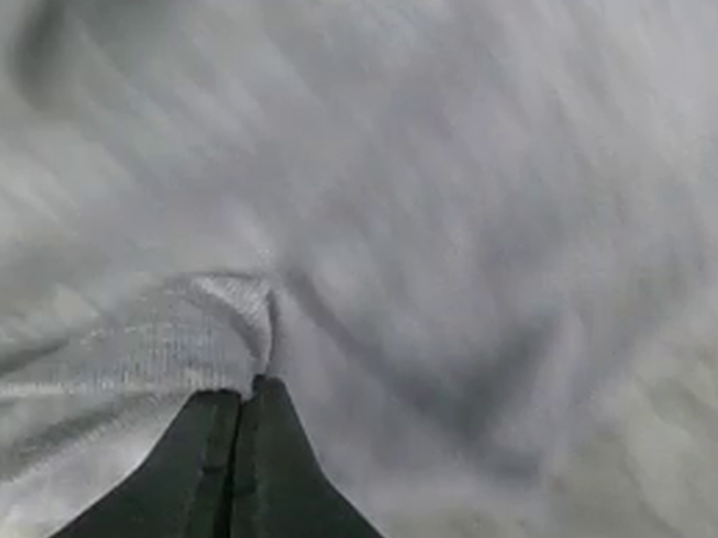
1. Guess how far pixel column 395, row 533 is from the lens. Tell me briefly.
181 mm.
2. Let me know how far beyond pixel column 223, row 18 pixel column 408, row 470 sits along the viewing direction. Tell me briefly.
Something like 30 mm.
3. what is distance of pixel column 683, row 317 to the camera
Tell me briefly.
Estimated at 168 mm.
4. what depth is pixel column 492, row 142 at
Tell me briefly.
About 154 mm.
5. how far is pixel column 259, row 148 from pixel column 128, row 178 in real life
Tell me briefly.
Straight line: 19 mm.
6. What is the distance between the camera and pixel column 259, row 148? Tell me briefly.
Depth: 151 mm.
